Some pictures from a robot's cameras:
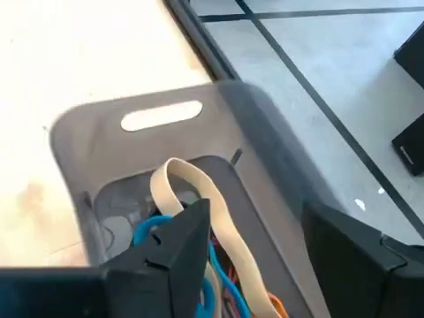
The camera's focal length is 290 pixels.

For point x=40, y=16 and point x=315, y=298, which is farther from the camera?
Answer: Point x=40, y=16 lies farther out.
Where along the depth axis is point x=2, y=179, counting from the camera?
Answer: Looks like 214 millimetres.
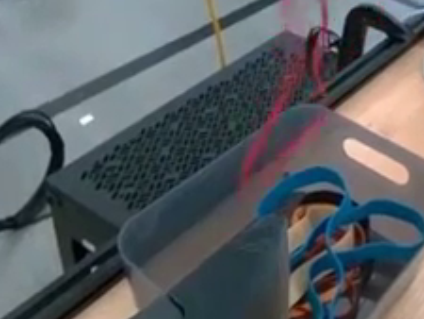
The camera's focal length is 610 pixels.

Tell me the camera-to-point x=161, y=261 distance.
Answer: Somewhere near 438 millimetres.
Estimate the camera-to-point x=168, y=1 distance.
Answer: I'd say 2528 millimetres.
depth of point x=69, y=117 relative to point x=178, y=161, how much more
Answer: Looks like 1011 millimetres.
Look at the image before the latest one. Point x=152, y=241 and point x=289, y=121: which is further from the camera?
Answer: It would be point x=289, y=121.
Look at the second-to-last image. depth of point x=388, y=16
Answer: That's 2478 millimetres.
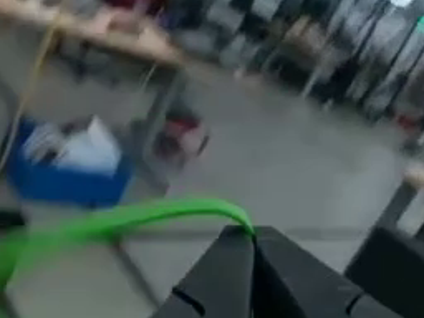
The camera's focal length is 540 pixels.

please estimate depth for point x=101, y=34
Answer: Around 2419 millimetres.
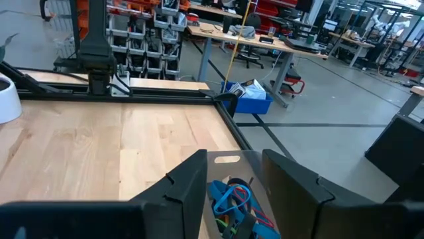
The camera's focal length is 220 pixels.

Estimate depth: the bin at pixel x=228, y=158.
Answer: I'd say 444 millimetres.
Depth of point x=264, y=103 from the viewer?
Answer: It's about 2546 millimetres away.
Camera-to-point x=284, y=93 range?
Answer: Somewhere near 3331 millimetres.
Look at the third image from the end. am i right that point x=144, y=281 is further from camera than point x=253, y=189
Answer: no
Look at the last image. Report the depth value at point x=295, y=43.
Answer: That's 2557 millimetres.
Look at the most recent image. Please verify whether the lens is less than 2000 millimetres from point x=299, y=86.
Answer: no
